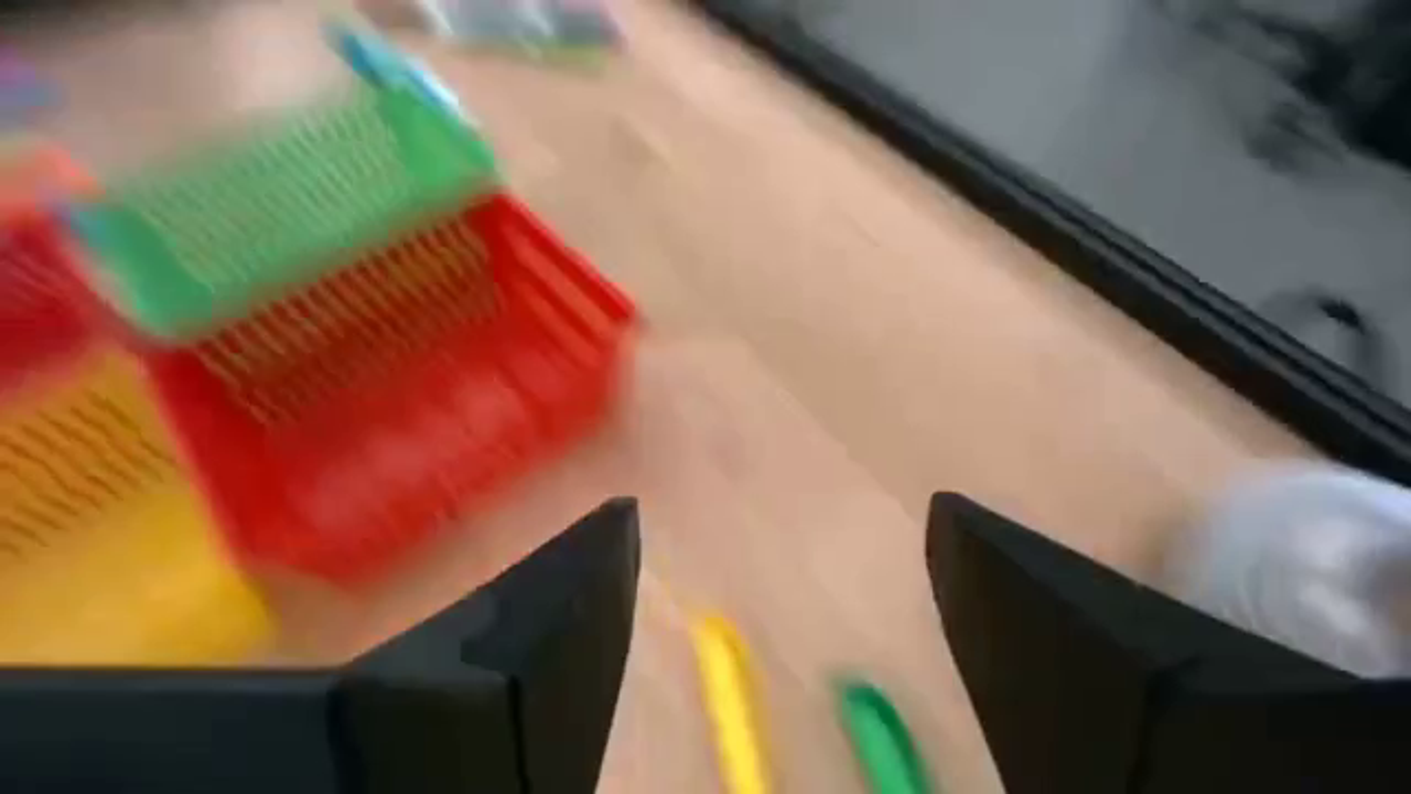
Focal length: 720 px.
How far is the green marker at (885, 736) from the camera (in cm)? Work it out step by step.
Physical size ≈ 1.8 cm
Opposite edges: (854, 750), (906, 727)
Size in the image = √((906 − 854)² + (750 − 727)²) = 57 px
Depth = focal length × physical size / size in the image = 720 × 1.8 / 57 = 22.7 cm
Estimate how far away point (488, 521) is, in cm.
27.6
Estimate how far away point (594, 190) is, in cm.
39.4
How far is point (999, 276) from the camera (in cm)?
35.0
